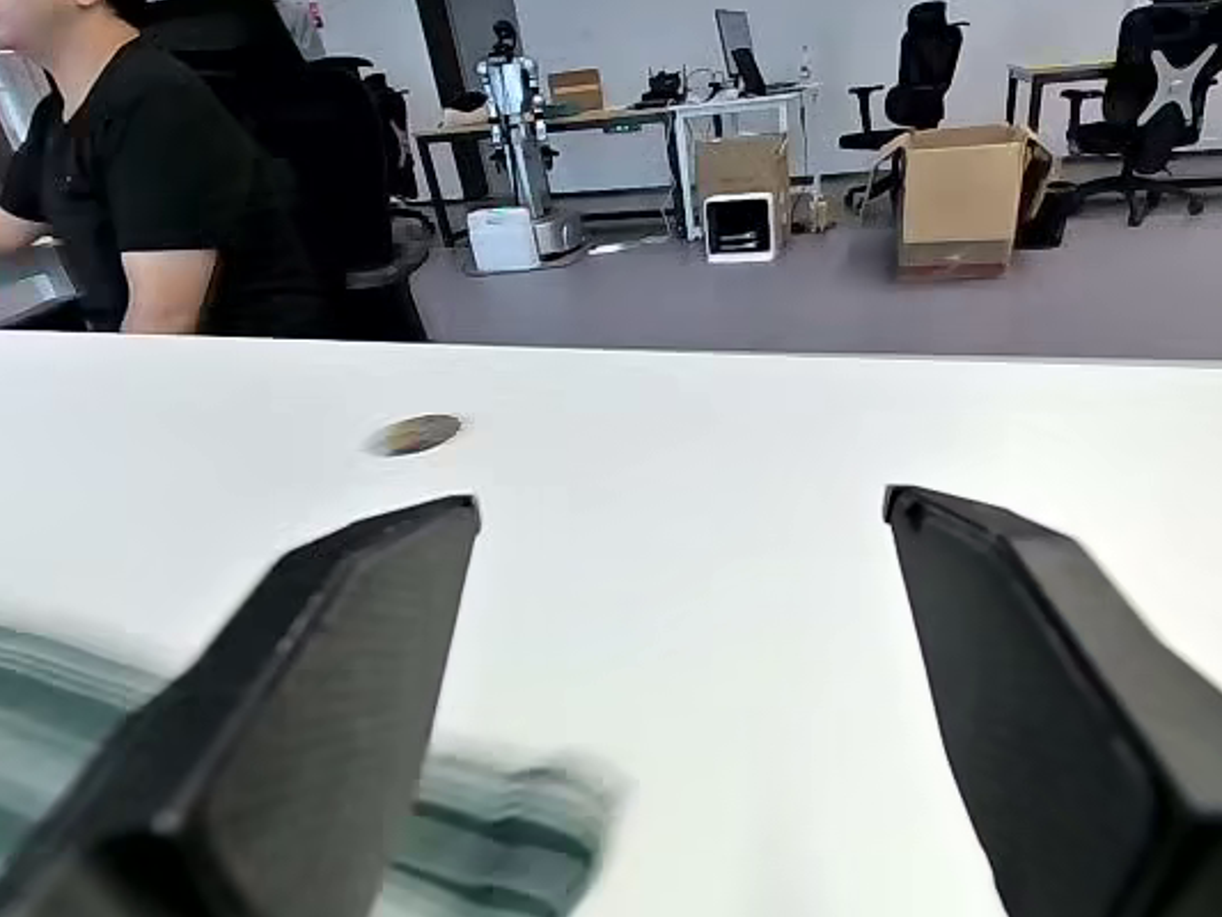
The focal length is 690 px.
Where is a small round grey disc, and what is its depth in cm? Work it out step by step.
Location: (416, 434)
Edge pixels: (369, 447), (462, 424)
Size in the image = sqrt((462 - 369)^2 + (447 - 424)^2) = 96 px
Physical size: about 5.0 cm
Depth = focal length * physical size / size in the image = 690 * 5.0 / 96 = 35.9 cm
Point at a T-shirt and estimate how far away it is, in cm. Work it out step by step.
Location: (150, 168)
Edge pixels: (80, 297), (266, 155)
Size in the image = sqrt((266 - 80)^2 + (297 - 155)^2) = 234 px
Physical size: about 30.2 cm
Depth = focal length * physical size / size in the image = 690 * 30.2 / 234 = 89.1 cm
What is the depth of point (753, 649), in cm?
22.5
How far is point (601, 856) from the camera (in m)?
0.171
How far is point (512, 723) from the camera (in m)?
0.208
